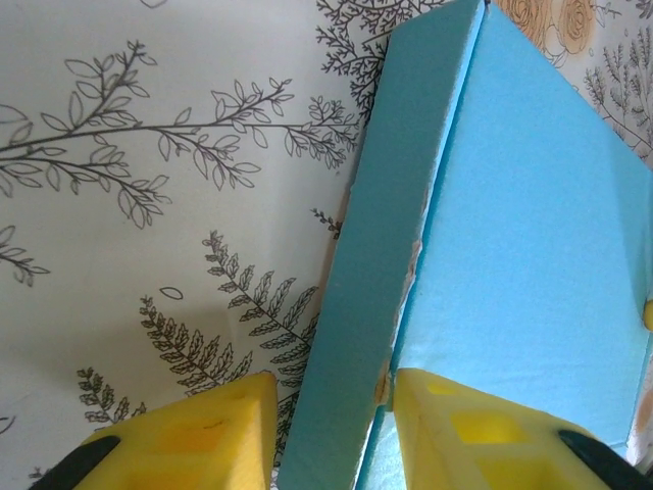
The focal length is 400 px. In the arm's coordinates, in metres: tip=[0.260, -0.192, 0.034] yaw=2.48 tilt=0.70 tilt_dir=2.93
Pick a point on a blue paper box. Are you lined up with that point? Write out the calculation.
Blue paper box: pixel (491, 170)
Spot straight below the gripper: (331, 386)
Error right in the image ≈ 0.042 m
Error up in the image ≈ 0.050 m
Image right, in the arm's axes = (cos(yaw), sin(yaw)) = (cos(2.48), sin(2.48)) = (-0.789, 0.614)
Image up, in the arm's axes = (-sin(yaw), cos(yaw)) = (-0.614, -0.789)
Move = error right × image right + error up × image up = 0.042 × (-0.789, 0.614) + 0.050 × (-0.614, -0.789) = (-0.064, -0.014) m
New position = tip + move = (0.260, -0.192) + (-0.064, -0.014) = (0.196, -0.206) m
Length of the move = √((-0.064)² + (-0.014)²) = 0.066 m
Lined up (within 0.02 m)? 0.066 ≥ 0.02, so no
